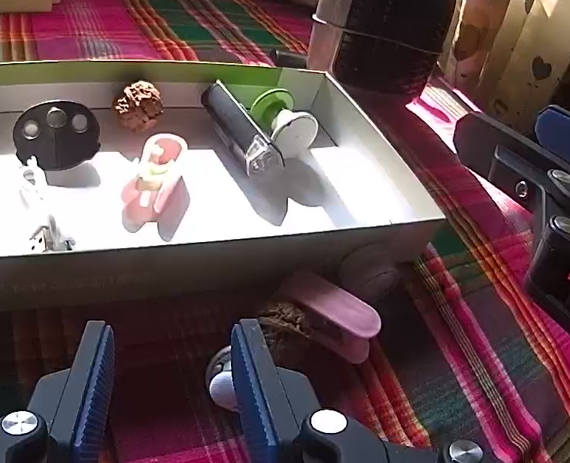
Looking at this photo, is the pink clip @ <157, 187> farther from the camera than the spot at pixel <383, 419>?
A) Yes
B) No
=> A)
Looking at this photo, is the small heater @ <383, 22> farther from the camera than the small USB plug @ <42, 236>?
A) No
B) Yes
=> B)
Looking at this photo, is the spot at pixel <246, 373> farther from the camera than the spot at pixel <184, 432>?
A) No
B) Yes
=> A)
Looking at this photo, is the green-and-white spool @ <289, 123> farther from the camera than the spot at pixel <47, 340>?
A) No
B) Yes
=> B)
Looking at this photo, is the shallow white box @ <172, 266> farther from the camera than the dark cylinder @ <240, 138>?
A) Yes
B) No
=> B)
